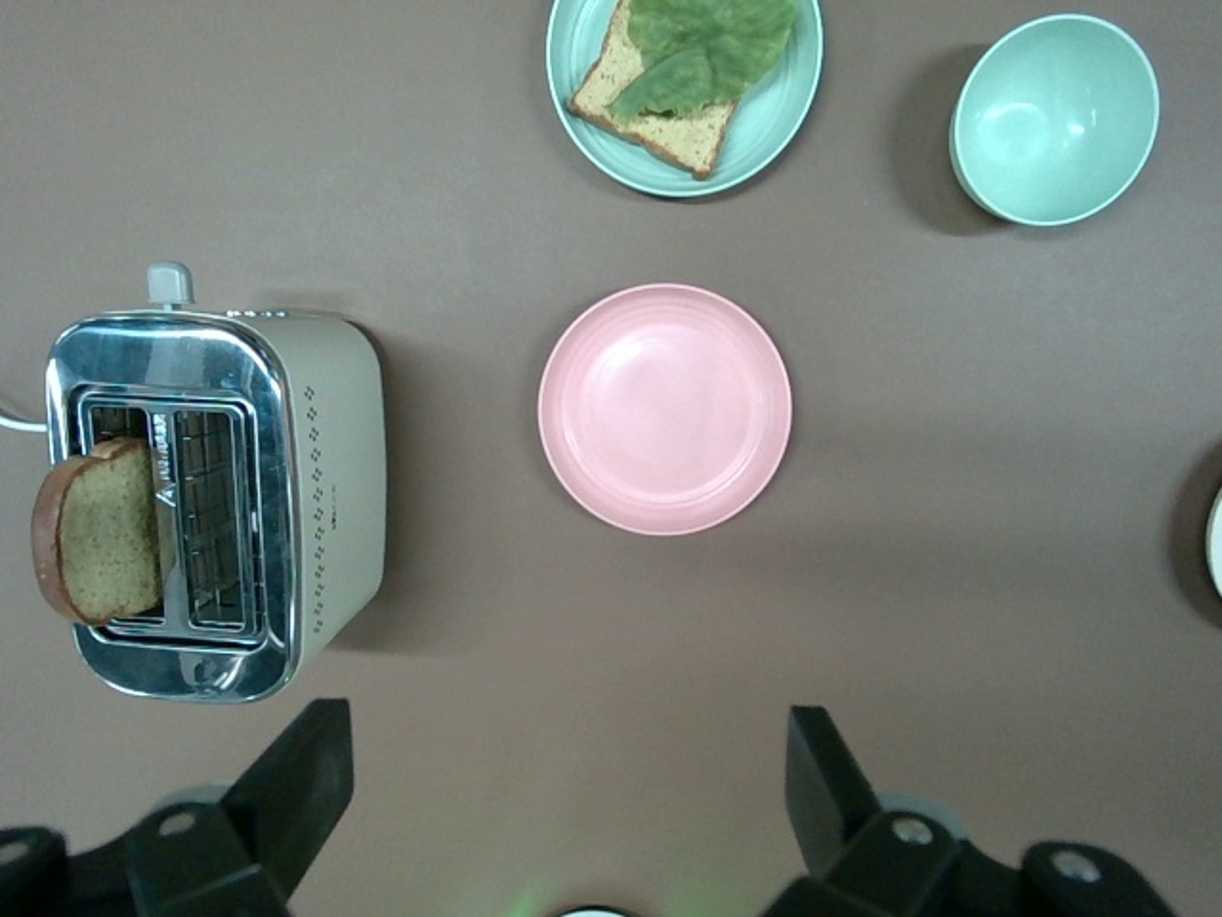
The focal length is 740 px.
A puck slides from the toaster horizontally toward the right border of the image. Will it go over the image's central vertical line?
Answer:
Yes.
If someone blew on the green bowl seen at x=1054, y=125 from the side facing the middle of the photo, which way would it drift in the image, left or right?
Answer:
Right.
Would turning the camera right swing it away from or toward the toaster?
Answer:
Away from.
